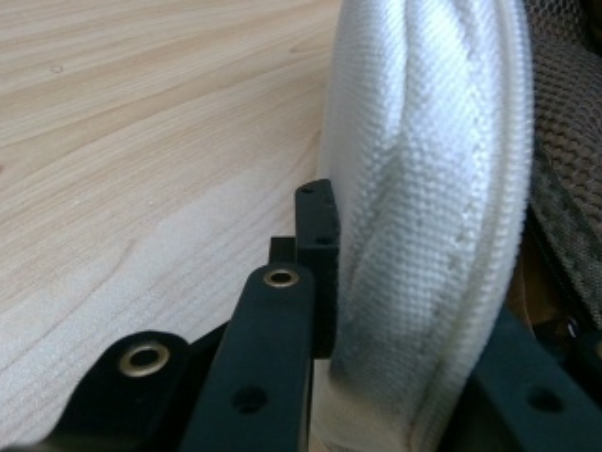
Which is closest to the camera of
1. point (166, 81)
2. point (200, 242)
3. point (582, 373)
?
point (582, 373)

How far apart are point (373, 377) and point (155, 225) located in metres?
0.12

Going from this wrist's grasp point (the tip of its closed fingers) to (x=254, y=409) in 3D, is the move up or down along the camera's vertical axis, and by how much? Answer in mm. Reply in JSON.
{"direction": "down", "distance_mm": 22}

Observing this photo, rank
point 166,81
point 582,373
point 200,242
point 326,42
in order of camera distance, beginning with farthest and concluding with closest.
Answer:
point 326,42 > point 166,81 > point 200,242 > point 582,373

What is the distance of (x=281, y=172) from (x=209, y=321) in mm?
83

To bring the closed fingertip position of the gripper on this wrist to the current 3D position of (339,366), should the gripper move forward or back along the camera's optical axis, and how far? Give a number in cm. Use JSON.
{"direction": "back", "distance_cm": 3.1}

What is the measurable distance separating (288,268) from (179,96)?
167mm

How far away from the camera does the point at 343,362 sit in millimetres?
80

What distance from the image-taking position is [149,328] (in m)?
0.14

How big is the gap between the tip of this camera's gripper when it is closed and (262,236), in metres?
0.07

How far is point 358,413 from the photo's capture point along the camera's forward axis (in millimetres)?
80

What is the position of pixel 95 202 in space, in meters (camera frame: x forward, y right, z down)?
(0.168, -0.084, -0.010)

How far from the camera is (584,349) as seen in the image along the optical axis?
6.1cm

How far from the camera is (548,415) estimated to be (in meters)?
0.05

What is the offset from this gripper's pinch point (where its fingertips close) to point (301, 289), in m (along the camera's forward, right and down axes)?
(-0.037, -0.012, 0.009)

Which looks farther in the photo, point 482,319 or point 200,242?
point 200,242

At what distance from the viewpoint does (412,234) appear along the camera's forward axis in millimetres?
66

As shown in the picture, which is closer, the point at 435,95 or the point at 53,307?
the point at 435,95

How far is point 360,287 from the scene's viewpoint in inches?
2.89

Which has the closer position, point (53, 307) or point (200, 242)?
point (53, 307)

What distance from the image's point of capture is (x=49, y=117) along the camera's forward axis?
0.619 feet

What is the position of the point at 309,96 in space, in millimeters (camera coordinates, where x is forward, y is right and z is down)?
(241, 5, -76)

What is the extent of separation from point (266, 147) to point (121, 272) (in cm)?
9.3

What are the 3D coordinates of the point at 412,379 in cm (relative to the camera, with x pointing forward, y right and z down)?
(6.8, 1.9, 2.6)

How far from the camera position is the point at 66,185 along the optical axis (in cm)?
17.0

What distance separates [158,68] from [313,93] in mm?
87
